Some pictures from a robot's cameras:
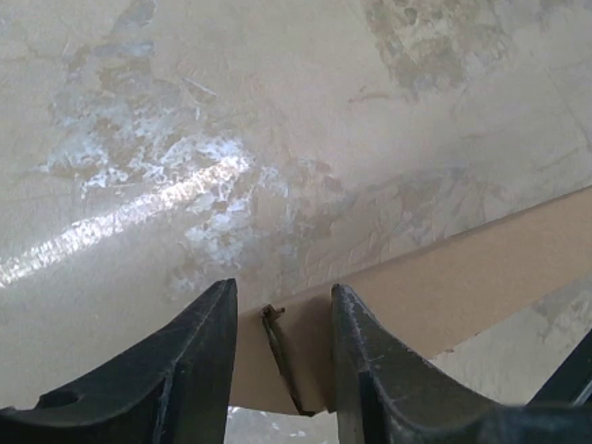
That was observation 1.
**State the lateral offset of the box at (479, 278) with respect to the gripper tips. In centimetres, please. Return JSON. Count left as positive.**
{"left_cm": -6.5}

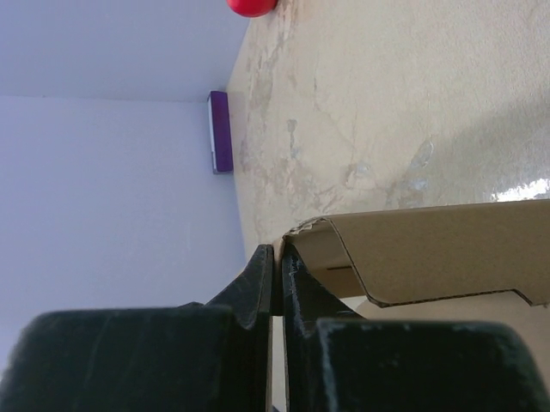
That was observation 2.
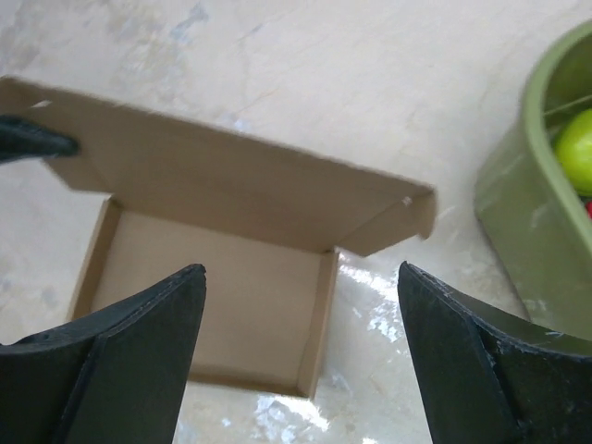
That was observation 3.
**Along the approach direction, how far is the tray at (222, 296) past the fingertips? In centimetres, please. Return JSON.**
{"value_cm": 8.6}

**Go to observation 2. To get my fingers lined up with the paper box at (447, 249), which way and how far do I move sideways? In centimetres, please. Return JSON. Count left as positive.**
{"left_cm": -5.8}

